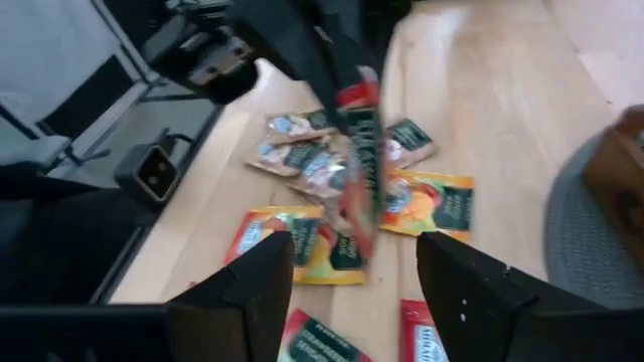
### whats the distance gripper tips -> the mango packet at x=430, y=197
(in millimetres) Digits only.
177

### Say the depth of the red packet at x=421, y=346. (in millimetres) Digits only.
195

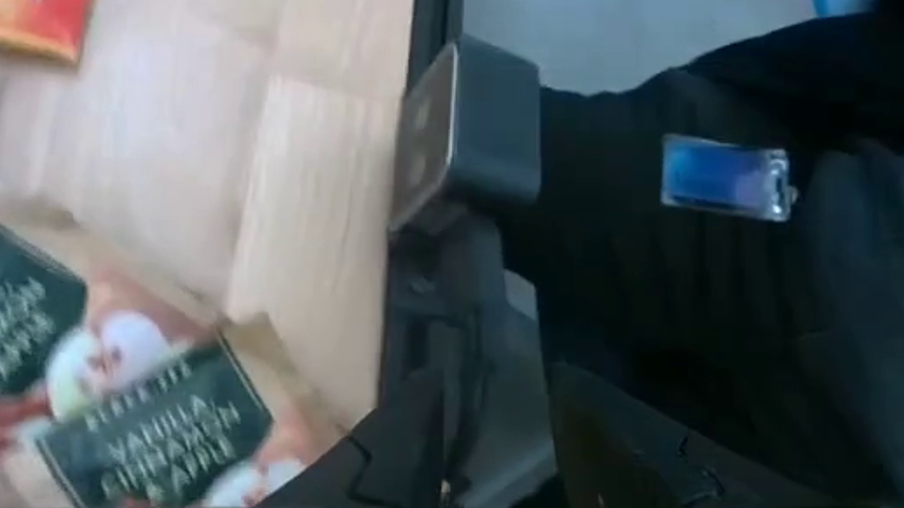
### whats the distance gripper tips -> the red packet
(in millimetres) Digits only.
166

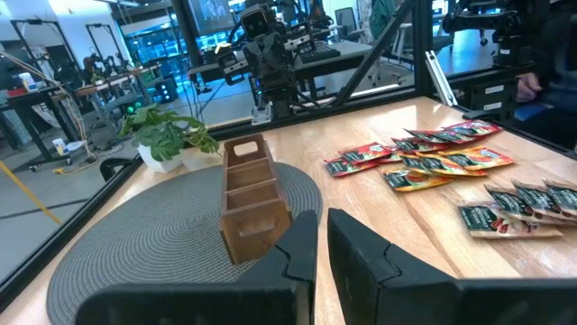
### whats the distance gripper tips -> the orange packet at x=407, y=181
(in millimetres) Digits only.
299

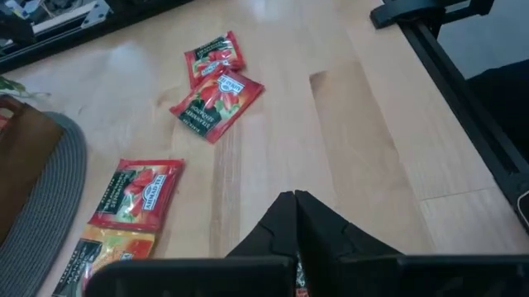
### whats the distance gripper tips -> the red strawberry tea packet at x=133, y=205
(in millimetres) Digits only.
171

